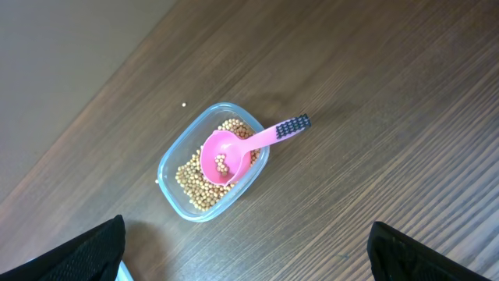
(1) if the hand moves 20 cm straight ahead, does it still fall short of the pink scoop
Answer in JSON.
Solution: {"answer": true}
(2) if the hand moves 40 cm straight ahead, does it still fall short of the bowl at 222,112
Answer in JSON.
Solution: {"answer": false}
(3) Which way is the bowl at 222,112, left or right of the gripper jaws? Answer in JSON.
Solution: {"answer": "left"}
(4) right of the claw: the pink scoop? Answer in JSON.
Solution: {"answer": false}
